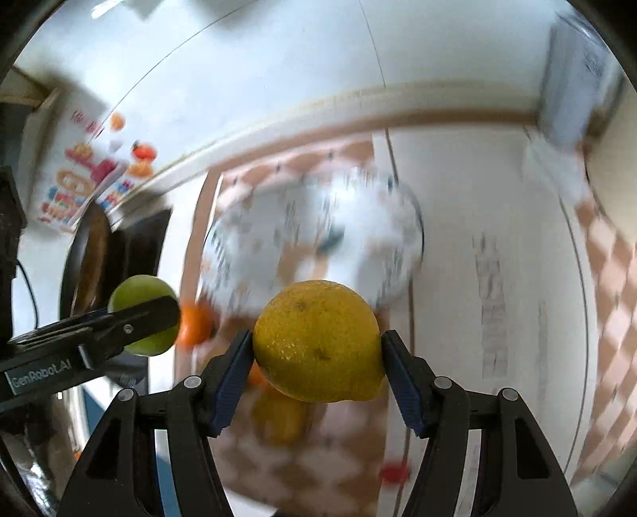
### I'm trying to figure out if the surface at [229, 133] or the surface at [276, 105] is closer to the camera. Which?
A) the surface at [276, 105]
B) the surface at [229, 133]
A

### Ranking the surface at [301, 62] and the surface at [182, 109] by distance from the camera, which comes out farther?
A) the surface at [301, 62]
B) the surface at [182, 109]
B

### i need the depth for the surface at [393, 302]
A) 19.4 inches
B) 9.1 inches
B

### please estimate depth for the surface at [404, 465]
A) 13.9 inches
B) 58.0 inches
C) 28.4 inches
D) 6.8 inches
D

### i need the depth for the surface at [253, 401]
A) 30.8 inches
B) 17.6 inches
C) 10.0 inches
C

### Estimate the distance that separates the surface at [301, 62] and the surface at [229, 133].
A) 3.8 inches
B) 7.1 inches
B

